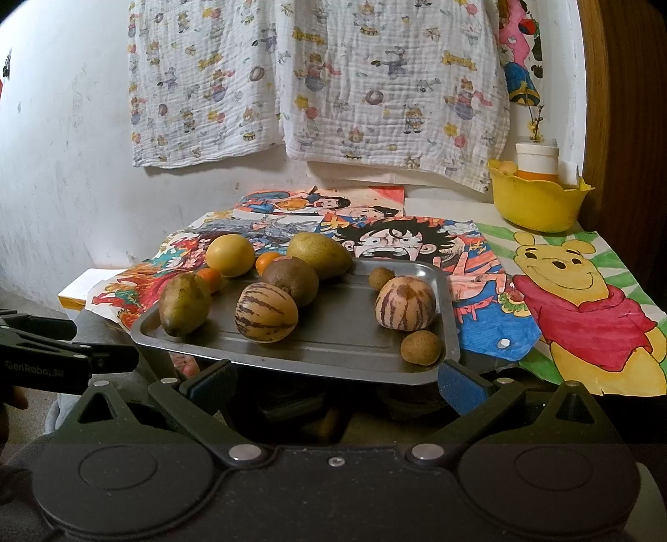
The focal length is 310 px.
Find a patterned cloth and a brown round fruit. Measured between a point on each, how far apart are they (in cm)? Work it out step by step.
Patterned cloth: pixel (399, 83), depth ~ 51.4 cm
Brown round fruit: pixel (422, 347), depth ~ 21.7 cm
Offset across the image ~ 44.9 cm
Depth offset = 51.4 - 21.7 = 29.7 cm
Total distance = sqrt(offset across the image**2 + depth offset**2) = sqrt(44.9**2 + 29.7**2) = 53.8 cm
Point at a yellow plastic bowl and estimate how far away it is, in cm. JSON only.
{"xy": [540, 206], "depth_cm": 41.6}
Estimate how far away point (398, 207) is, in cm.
60.1
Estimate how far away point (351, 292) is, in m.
0.34
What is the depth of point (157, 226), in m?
0.87
